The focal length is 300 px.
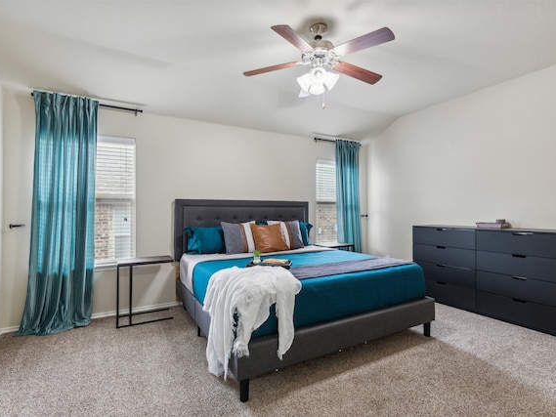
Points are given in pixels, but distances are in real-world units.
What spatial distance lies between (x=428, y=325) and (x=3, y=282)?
404 cm

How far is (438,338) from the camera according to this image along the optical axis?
8.82 feet

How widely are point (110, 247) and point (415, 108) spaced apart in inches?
175

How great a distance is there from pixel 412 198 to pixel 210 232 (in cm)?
307

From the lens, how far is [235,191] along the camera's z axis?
4.15 meters

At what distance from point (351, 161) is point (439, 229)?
6.20ft

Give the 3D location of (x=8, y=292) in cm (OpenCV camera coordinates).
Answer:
(-262, 82, 287)

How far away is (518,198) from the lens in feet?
10.9

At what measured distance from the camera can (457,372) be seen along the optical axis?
6.96 feet

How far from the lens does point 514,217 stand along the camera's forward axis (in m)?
3.37

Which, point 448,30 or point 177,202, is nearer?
point 448,30

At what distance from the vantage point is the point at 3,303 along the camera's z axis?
284cm

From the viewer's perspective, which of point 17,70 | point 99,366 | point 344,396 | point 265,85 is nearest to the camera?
point 344,396

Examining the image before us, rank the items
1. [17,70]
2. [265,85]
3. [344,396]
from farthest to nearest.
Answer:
[265,85], [17,70], [344,396]

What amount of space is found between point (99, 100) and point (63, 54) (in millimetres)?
678

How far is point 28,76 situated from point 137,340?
105 inches

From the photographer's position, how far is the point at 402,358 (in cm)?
232

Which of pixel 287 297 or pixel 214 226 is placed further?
pixel 214 226

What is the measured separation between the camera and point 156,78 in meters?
3.08

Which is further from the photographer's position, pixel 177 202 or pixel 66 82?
pixel 177 202

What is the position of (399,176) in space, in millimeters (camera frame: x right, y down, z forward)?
(1937, -516, 4760)

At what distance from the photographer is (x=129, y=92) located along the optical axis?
10.5 feet

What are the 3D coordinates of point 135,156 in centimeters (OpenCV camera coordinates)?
(-170, -62, 352)
